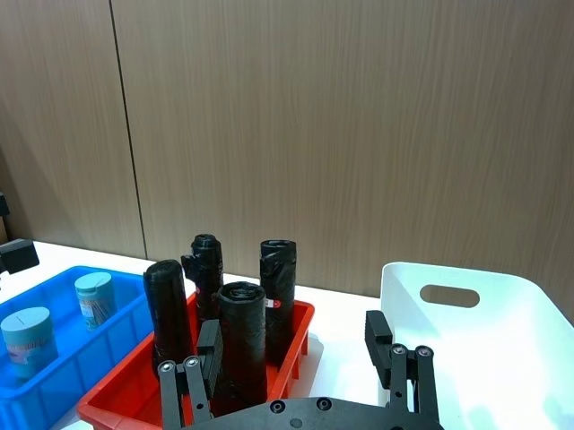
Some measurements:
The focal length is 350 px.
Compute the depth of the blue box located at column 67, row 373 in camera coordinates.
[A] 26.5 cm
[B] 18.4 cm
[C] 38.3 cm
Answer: [C] 38.3 cm
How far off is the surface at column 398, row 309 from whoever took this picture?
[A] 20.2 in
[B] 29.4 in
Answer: [A] 20.2 in
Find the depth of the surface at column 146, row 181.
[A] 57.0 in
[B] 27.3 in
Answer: [B] 27.3 in
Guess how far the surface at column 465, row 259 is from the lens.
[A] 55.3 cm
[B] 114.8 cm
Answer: [A] 55.3 cm
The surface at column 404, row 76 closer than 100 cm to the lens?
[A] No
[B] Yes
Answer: [B] Yes
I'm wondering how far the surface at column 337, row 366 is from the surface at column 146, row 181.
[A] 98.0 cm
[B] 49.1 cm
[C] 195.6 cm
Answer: [B] 49.1 cm
